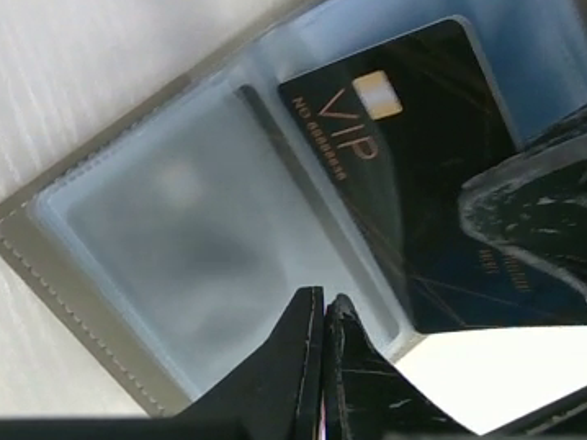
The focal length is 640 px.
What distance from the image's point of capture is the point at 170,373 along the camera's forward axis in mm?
170

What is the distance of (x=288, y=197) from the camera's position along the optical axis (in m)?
0.170

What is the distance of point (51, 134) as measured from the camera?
0.150 m

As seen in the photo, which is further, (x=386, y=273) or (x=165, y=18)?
(x=386, y=273)

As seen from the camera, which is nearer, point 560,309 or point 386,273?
point 560,309

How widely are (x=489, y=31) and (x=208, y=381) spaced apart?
113mm

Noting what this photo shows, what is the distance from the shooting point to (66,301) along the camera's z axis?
0.520ft

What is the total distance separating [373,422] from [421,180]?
8.7 centimetres

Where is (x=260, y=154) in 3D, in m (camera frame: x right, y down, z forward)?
(-0.008, -0.017, 0.166)

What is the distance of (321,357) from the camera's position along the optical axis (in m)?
0.102

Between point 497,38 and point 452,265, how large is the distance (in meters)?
0.058

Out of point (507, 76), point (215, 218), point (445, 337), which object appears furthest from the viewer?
point (445, 337)

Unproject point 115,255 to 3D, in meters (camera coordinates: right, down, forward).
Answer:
(-0.044, 0.009, 0.159)

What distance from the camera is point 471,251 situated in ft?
0.519

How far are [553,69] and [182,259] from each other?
3.94 inches

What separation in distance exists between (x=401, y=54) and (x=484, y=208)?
0.127 feet

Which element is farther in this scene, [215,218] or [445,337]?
[445,337]

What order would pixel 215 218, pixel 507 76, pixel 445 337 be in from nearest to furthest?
pixel 507 76 → pixel 215 218 → pixel 445 337

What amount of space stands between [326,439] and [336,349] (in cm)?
3.1

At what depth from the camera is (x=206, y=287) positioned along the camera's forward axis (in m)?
0.168

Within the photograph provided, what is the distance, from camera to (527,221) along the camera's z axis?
0.444 ft

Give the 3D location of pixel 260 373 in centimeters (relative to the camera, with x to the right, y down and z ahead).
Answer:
(-0.5, 2.3, 9.5)

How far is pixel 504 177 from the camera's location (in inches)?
5.23
